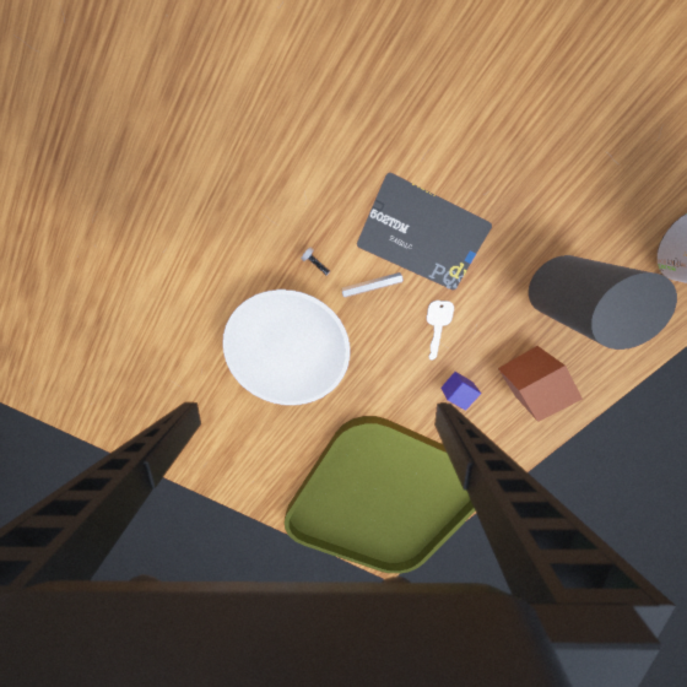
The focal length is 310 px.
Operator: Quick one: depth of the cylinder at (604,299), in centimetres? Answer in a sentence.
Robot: The depth is 17.9 centimetres.
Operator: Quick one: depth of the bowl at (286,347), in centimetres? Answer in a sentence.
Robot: The depth is 26.3 centimetres.
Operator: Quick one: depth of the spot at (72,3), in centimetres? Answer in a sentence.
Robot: The depth is 18.0 centimetres.
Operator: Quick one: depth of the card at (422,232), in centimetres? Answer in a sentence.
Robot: The depth is 22.9 centimetres.
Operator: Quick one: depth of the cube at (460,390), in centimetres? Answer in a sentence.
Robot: The depth is 26.0 centimetres.
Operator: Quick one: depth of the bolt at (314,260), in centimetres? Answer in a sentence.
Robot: The depth is 23.0 centimetres.
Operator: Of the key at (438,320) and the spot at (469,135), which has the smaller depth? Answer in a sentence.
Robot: The spot at (469,135) sits closer.
